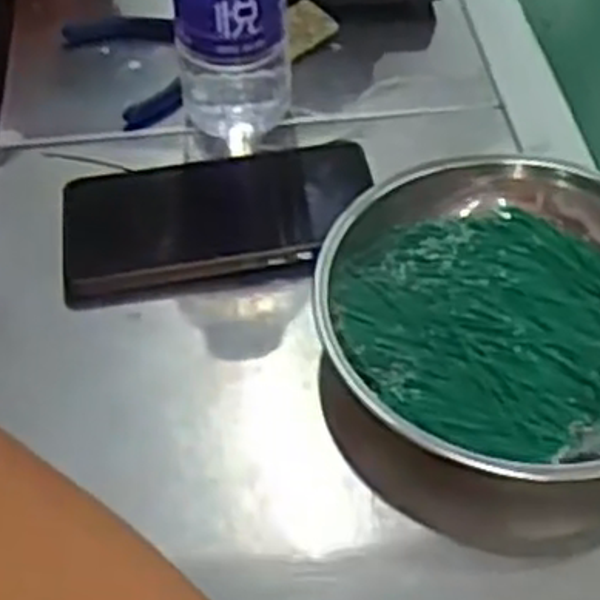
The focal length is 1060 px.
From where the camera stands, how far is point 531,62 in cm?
71.6

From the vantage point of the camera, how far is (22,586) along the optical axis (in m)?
0.371

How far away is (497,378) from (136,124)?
28.0 cm

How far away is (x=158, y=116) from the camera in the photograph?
0.633 meters

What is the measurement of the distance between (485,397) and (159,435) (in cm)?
14.7

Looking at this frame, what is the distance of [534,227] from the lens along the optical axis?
543 millimetres

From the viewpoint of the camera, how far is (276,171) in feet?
1.917

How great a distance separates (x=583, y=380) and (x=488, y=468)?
3.15 inches

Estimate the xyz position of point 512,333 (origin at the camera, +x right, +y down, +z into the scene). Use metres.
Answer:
(0.099, 0.016, 0.493)

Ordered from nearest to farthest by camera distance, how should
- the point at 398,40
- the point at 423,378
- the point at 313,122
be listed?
the point at 423,378
the point at 313,122
the point at 398,40

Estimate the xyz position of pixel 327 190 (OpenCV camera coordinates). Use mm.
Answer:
(15, -59, 569)

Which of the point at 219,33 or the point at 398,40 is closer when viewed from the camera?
the point at 219,33

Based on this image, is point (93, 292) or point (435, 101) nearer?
point (93, 292)

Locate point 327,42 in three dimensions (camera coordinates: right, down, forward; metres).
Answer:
(0.018, -0.167, 0.674)

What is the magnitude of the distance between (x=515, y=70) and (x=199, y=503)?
0.408m

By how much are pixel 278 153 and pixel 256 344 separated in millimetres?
183

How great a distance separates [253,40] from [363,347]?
187 millimetres

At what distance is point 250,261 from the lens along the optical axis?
1.775 ft

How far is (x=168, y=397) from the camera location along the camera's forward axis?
503 mm

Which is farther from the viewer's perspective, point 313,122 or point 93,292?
point 313,122

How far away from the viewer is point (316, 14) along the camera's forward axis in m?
0.671

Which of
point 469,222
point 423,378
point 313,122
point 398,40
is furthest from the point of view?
point 398,40

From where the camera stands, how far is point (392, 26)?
71.8 cm
